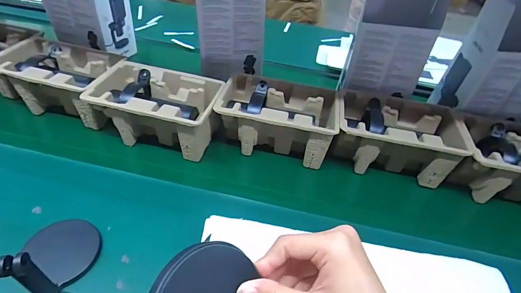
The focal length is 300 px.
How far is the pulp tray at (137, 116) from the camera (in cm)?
59.9
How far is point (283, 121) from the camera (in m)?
0.552
